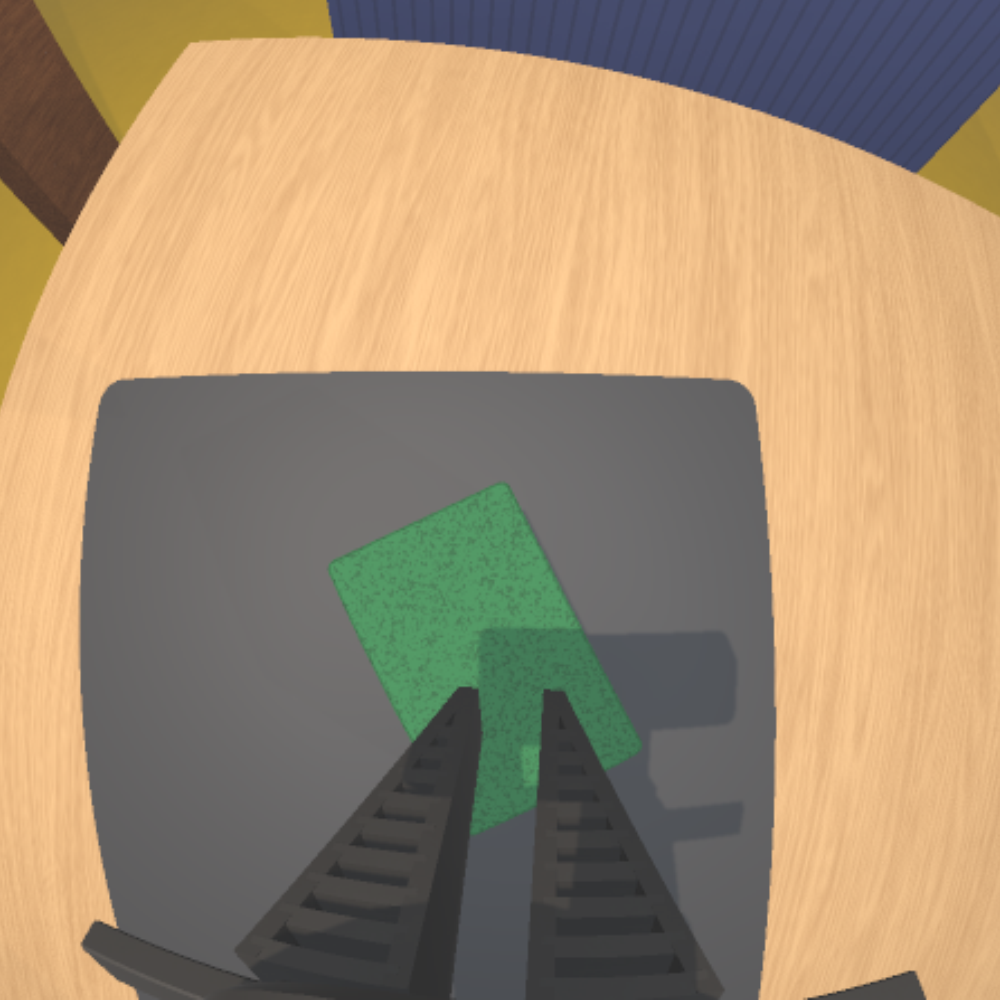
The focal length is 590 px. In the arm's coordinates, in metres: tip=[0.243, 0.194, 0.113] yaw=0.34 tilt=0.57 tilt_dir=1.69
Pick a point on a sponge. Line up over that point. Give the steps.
Sponge: pixel (482, 631)
Going straight down, the gripper lands at: (503, 682)
Error right in the picture ≈ -0.006 m
Error up in the picture ≈ 0.014 m
Picture right, in the arm's axes = (cos(yaw), sin(yaw)) = (cos(0.34), sin(0.34)) = (0.943, 0.333)
Picture up, in the arm's axes = (-sin(yaw), cos(yaw)) = (-0.333, 0.943)
Move = error right · picture right + error up · picture up = -0.006 · (0.943, 0.333) + 0.014 · (-0.333, 0.943) = (-0.010, 0.011) m
Target = tip + move = (0.243, 0.194) + (-0.010, 0.011) = (0.233, 0.205) m
Length of the move = √((-0.010)² + 0.011²) = 0.015 m
Already lined up (within 0.02 m)? 0.015 < 0.02, so yes
